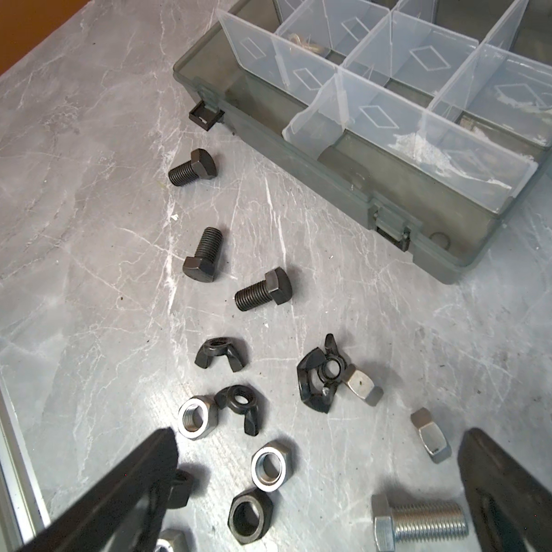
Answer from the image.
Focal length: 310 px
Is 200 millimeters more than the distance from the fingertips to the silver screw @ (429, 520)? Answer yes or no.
yes
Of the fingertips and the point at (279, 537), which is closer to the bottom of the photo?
the point at (279, 537)
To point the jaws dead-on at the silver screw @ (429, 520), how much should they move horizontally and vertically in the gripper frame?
62 millimeters right, then 101 millimeters down
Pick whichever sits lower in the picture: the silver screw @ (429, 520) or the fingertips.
the silver screw @ (429, 520)
